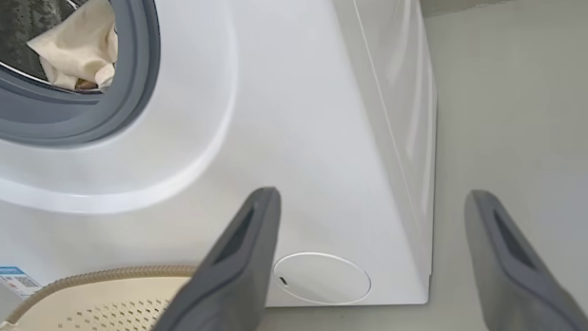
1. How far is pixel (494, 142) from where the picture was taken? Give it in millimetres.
Roughly 662 mm
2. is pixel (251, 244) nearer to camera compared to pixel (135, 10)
Yep
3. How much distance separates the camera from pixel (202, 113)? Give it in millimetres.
Roughly 404 mm
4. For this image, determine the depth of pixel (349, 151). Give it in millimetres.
Roughly 375 mm
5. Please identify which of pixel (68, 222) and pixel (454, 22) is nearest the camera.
Pixel (68, 222)
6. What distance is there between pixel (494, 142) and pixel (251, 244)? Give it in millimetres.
Roughly 654 mm
